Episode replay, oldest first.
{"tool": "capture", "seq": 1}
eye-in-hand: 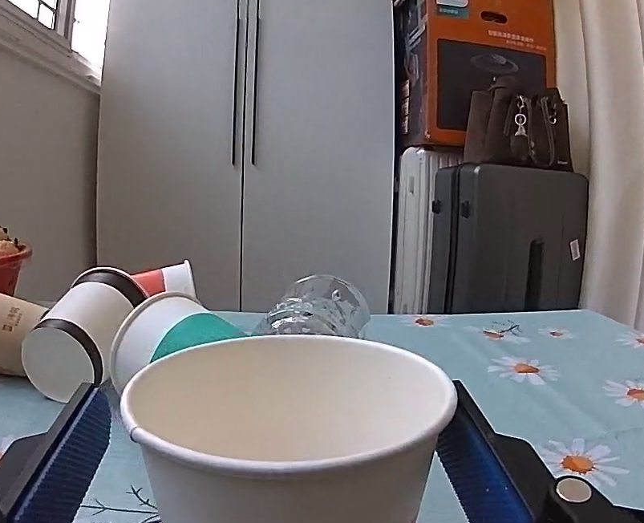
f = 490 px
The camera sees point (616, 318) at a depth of 109 centimetres.
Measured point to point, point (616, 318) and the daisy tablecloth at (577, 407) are 97 centimetres apart.
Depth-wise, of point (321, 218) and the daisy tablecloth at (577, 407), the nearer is the daisy tablecloth at (577, 407).
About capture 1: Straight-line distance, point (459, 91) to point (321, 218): 62 centimetres.
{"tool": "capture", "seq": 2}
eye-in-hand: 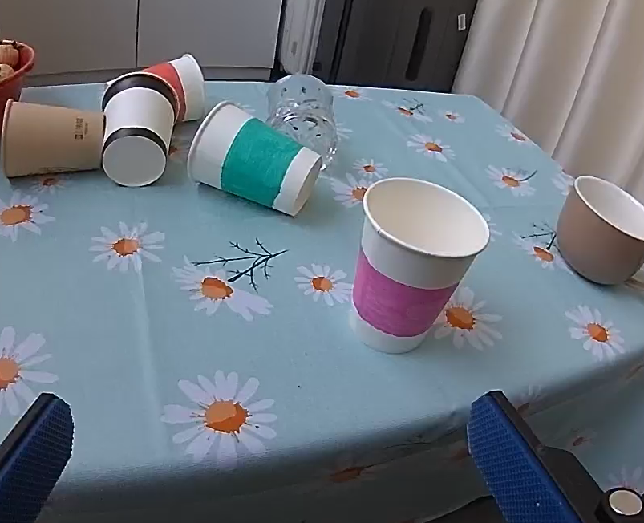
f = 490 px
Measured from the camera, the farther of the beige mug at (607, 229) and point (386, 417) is the beige mug at (607, 229).
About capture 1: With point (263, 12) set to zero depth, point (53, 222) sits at -23 centimetres.
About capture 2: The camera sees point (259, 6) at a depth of 159 centimetres.
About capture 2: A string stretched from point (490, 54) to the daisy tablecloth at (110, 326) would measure 135 centimetres.
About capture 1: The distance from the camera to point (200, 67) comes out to 154 centimetres.
